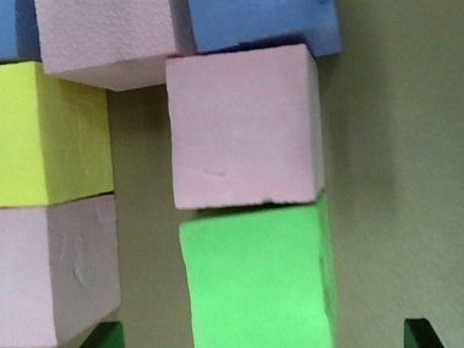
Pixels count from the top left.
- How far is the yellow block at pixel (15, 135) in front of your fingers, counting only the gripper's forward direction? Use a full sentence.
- Only counting the approach direction, the yellow block at pixel (15, 135) is forward of the fingertip plane by 5.2 cm.
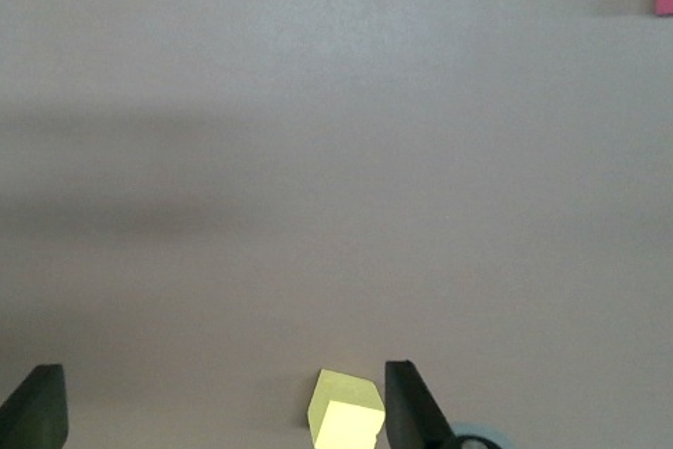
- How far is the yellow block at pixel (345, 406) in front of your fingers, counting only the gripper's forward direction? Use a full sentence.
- Only counting the approach direction, the yellow block at pixel (345, 406) is forward of the fingertip plane by 36.7 cm.
